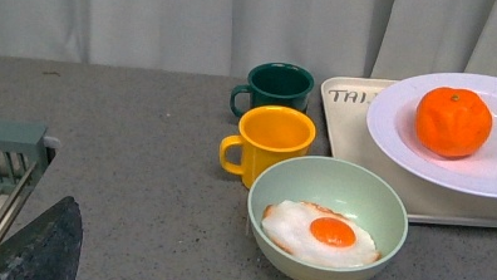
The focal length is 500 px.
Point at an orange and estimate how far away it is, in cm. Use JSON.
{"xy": [454, 119], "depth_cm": 49.6}
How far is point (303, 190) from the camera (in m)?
0.476
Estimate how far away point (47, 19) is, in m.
0.699
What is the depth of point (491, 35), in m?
0.640
